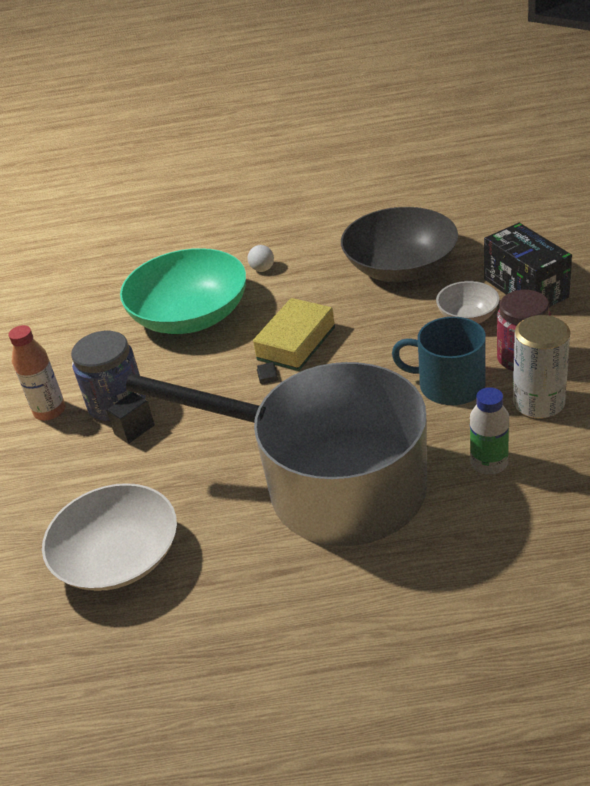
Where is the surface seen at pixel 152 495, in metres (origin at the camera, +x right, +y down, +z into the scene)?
(-0.173, 0.125, 1.187)

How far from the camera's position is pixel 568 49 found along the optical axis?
2101 millimetres

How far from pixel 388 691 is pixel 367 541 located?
19.5cm

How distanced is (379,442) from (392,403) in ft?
0.21

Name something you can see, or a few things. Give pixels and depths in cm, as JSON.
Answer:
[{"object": "mug", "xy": [448, 371], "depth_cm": 125.7}, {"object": "bowl", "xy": [399, 242], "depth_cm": 159.0}]

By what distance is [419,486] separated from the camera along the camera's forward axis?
3.729ft

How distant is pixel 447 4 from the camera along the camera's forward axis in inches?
93.87

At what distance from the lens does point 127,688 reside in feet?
3.36

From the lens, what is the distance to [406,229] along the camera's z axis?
159.0 centimetres

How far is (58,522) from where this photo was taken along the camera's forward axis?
117.2cm

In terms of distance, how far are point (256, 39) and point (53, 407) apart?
1354mm

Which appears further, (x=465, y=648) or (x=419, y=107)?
(x=419, y=107)

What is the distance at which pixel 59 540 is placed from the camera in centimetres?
116.5

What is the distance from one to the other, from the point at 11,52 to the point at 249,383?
1.57m

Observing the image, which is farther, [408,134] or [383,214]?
[408,134]

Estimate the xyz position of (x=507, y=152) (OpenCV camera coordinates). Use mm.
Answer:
(389, -442, 1792)

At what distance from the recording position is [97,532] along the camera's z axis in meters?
1.19

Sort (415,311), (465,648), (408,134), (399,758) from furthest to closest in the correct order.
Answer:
(408,134) → (415,311) → (465,648) → (399,758)
